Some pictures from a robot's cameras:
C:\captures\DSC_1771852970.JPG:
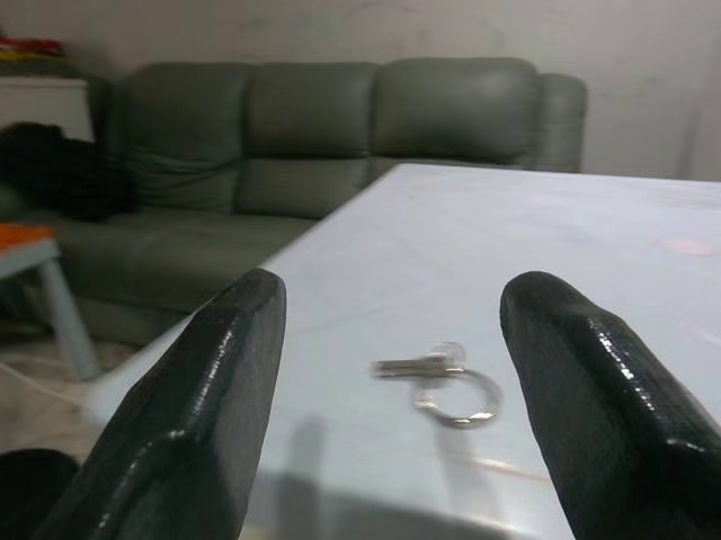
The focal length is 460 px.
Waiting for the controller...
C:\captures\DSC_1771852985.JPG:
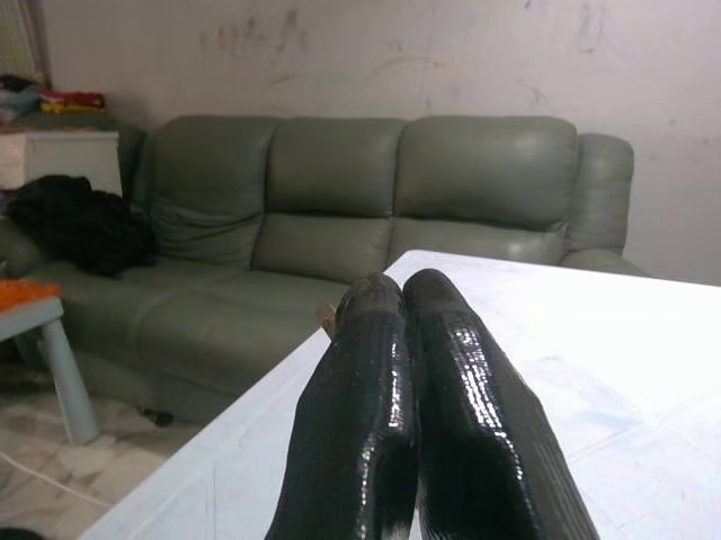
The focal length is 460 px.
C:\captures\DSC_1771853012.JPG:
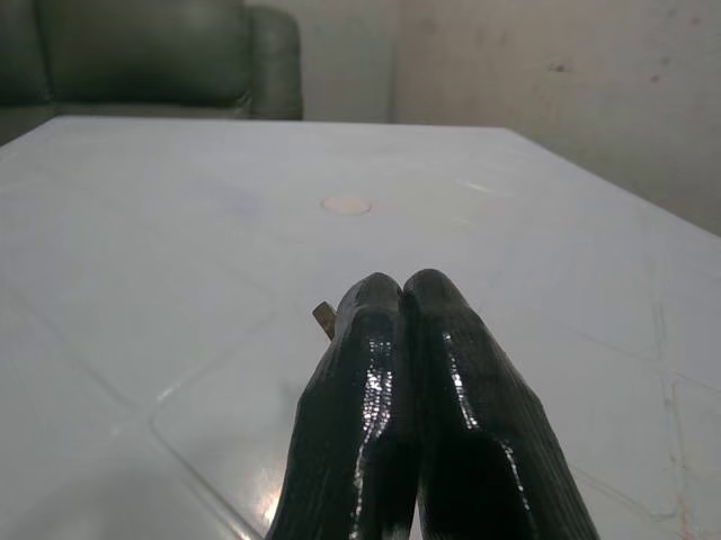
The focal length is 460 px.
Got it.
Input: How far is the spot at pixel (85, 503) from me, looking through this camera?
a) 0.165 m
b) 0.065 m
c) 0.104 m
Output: a
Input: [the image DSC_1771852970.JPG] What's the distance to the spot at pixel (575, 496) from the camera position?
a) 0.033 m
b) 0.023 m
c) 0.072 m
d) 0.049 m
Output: c
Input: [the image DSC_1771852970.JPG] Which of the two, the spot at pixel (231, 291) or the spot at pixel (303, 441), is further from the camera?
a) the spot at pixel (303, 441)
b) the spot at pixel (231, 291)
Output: a
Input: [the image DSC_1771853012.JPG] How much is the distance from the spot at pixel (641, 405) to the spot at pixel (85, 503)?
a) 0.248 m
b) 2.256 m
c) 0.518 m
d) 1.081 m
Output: a
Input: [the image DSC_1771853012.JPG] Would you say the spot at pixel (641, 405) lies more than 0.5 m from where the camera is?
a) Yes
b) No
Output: b
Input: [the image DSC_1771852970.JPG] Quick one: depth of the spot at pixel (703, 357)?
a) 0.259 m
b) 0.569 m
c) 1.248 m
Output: a
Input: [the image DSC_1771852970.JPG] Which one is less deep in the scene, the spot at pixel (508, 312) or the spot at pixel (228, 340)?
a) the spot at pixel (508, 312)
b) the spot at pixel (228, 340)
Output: b
